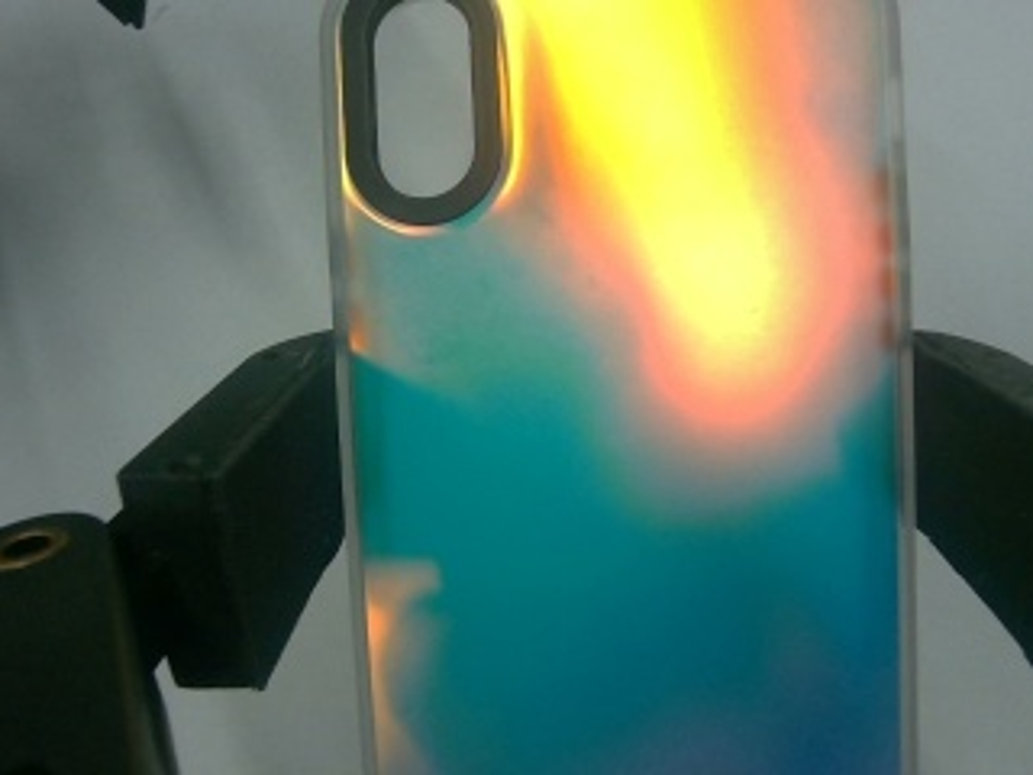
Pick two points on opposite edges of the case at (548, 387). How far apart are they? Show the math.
Actual size ≈ 6.5 cm
Opposite edges: (350, 387), (902, 387)
Apparent size = 902 - 350 = 552 px
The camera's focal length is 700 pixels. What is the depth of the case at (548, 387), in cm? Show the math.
Depth = focal length · actual size / apparent size = 700 · 6.5 / 552 = 8.2 cm
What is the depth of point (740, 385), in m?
0.08
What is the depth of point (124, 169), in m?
0.24
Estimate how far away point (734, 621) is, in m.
0.08
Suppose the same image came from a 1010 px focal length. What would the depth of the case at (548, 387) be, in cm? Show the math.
Depth = focal length · actual size / apparent size = 1010 · 6.5 / 552 = 11.9 cm
